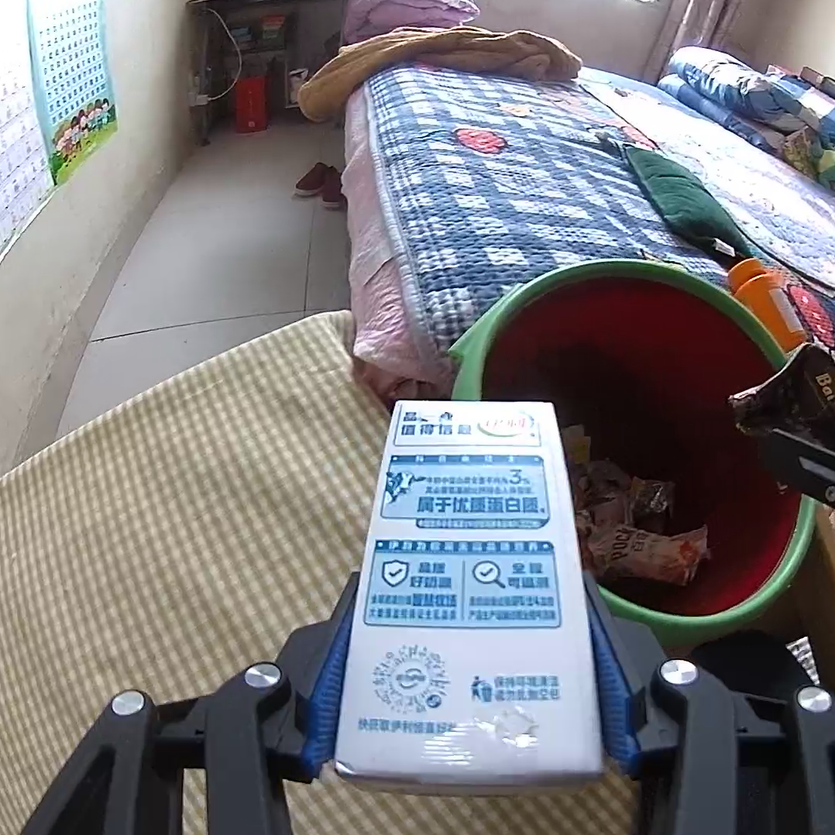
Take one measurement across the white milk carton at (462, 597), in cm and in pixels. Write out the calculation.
Actual span ≈ 4.9 cm
Edge pixels: (357, 597), (584, 597)
Apparent span = 584 - 357 = 227 px
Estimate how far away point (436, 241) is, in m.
0.397
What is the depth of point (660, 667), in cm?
7.7
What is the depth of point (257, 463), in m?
0.308
